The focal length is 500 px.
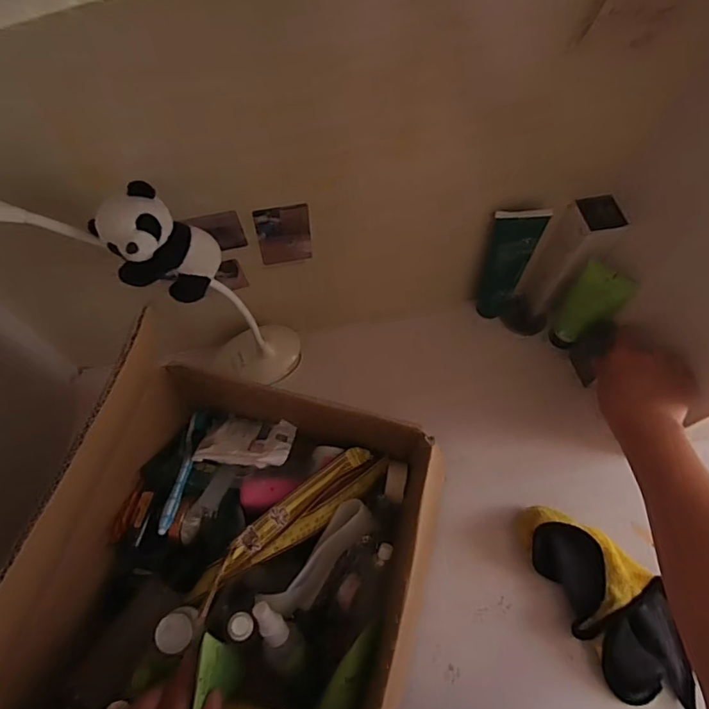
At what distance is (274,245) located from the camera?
51.6 cm

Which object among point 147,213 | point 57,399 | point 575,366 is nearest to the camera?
point 147,213

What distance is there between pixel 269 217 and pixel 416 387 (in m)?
0.32

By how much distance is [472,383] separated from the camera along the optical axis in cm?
68.5

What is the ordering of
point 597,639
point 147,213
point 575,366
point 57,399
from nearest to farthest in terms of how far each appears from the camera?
point 147,213 < point 597,639 < point 57,399 < point 575,366

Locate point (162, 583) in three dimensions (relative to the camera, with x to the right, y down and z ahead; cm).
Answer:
(-18.0, 21.4, 46.4)

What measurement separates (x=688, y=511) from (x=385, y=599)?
0.875ft

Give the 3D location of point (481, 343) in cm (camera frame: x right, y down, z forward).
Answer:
(17.7, -1.6, 69.1)

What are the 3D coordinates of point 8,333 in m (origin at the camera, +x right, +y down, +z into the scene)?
(-0.360, -0.022, 0.515)

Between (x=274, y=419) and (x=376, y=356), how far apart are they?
0.641 feet

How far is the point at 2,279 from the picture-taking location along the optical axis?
51.7 centimetres

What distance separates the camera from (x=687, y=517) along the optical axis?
0.38m

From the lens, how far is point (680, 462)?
407mm

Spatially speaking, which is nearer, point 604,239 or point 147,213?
point 147,213

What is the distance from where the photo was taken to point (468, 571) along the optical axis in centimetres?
54.1

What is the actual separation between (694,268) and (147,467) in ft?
1.89

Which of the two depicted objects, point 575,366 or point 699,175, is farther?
point 575,366

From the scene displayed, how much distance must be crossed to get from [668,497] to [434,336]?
14.18 inches

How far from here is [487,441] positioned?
0.67 meters

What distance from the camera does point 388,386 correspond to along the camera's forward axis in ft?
2.23

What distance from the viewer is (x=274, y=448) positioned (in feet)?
1.71

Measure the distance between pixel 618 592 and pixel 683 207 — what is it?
389 millimetres
